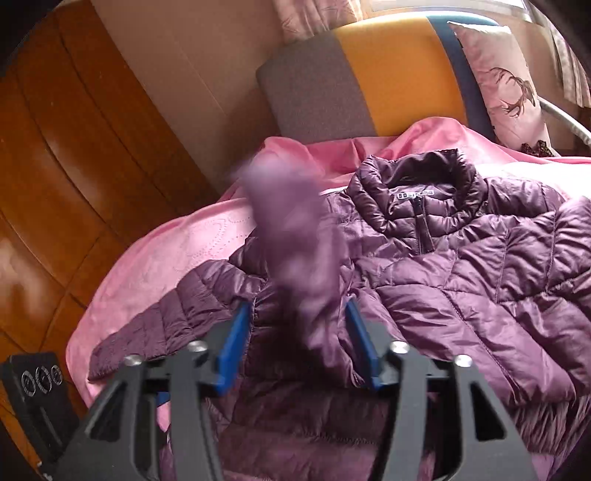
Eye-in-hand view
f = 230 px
Question: Estimate how far the spot at 114,283 lies from the spot at 422,319 in the physical scene. Use inches.
Answer: Around 30.2 inches.

Question: What is the depth value of the spot at 211,67? Use inches.
Answer: Around 34.1 inches.

Question: From where the camera stands, is the spot at 114,283 or the spot at 422,319 closer?
Answer: The spot at 422,319.

Question: Where along the depth axis is the spot at 354,57, counting from the camera? Use inches.
Answer: Around 22.8 inches.

Question: what is distance of the spot at 475,285 to the camera
Use inches.
Answer: Around 5.1 inches.

Question: Looking at this photo, would you say the spot at 197,202 is nearer to the camera than the spot at 153,193?
Answer: Nope.

